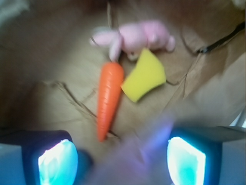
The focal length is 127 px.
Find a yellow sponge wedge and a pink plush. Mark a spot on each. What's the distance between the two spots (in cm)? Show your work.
Yellow sponge wedge: pixel (145, 76), depth ≈ 14.5 cm
Pink plush: pixel (138, 36), depth ≈ 13.5 cm
Gap in the image plane ≈ 4.3 cm
Depth gap = 14.5 − 13.5 = 1.0 cm
Distance = √(gap in the image plane² + depth gap²) = √(4.3² + 1.0²) = 4.4 cm
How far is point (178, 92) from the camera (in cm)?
17.1
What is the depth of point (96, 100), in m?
0.173
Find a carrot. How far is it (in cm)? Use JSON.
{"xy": [109, 98], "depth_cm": 15.2}
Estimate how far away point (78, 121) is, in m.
0.168
